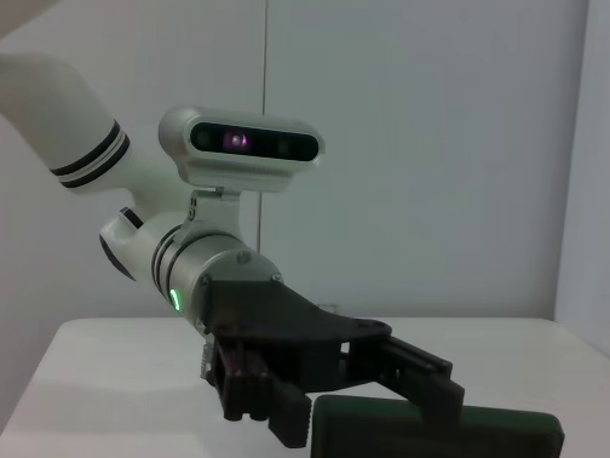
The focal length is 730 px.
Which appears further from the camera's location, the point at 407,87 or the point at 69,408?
the point at 407,87

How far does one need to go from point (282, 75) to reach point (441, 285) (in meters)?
0.320

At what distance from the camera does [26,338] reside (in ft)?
2.836

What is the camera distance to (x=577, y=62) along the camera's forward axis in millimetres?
855

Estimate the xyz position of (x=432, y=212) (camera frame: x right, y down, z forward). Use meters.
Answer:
(0.153, -0.020, 0.882)

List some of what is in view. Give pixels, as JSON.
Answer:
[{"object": "green case", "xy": [436, 446]}]

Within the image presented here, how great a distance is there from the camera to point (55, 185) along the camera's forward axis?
820mm

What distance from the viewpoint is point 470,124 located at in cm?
86.1

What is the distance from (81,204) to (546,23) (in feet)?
1.855

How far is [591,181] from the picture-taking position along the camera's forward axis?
2.746 ft

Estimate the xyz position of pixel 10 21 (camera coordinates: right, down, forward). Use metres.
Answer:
(-0.164, -0.116, 0.410)

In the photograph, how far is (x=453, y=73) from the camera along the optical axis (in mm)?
843

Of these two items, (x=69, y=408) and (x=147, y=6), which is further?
(x=147, y=6)

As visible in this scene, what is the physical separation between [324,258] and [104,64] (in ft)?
1.092

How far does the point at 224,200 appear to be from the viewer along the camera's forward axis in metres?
0.446

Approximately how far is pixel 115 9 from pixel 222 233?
0.432 meters

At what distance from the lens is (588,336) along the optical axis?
2.745 feet

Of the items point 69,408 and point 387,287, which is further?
point 387,287
